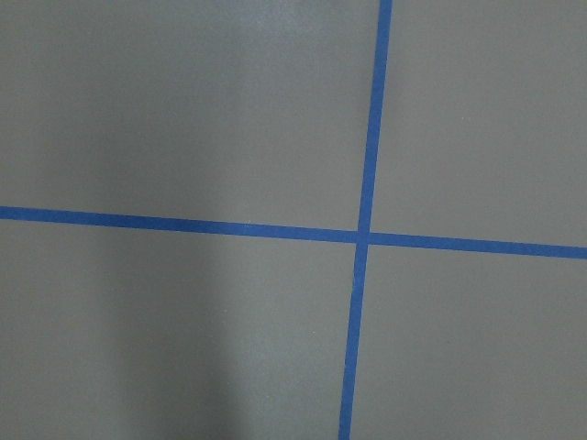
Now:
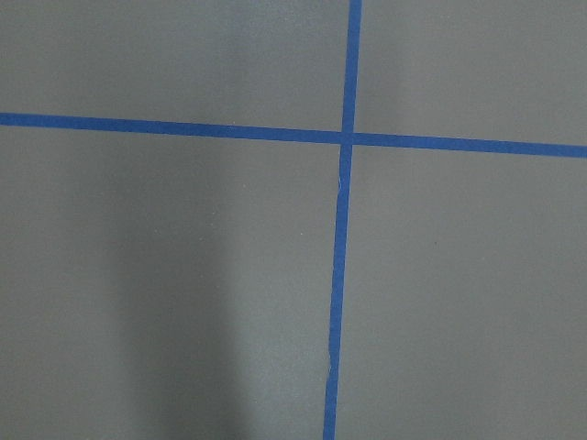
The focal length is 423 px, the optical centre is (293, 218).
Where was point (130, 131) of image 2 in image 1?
[139, 227]
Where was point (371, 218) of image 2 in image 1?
[383, 317]
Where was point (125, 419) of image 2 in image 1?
out of view
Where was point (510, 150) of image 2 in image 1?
[524, 252]
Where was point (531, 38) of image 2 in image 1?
[550, 140]
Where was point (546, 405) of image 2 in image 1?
out of view
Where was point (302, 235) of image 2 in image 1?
[313, 333]
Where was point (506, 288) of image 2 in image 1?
[514, 386]
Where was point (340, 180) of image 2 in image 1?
[354, 279]
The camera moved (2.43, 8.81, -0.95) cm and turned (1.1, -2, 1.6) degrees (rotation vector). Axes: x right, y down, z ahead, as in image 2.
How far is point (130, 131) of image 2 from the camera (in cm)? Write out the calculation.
Same point in image 1: (139, 227)
Lens distortion: small
With the camera's turn undone = (139, 227) rotated by (-1.1, 2, -1.6) degrees = (156, 239)
Shift in y = 239 − 131 = 108 px
Pixels from centre = 239 − 218 = 21 px
Depth = (focal length × move down − pixels from centre × move ahead) / shift = (423 × 8.81 − 21 × (-0.95)) / 108 = (3726.63 − (-19.95)) / 108 = 3746.58 / 108 = 34.7 cm
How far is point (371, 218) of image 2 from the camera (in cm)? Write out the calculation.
Same point in image 1: (383, 317)
Lens distortion: small
With the camera's turn undone = (383, 317) rotated by (-1.1, 2, -1.6) degrees = (402, 324)
Shift in y = 324 − 218 = 106 px
Pixels from centre = 324 − 218 = 106 px
Depth = (focal length × move down − pixels from centre × move ahead) / shift = (423 × 8.81 − 106 × (-0.95)) / 106 = (3726.63 − (-100.7)) / 106 = 3827.33 / 106 = 36.1 cm
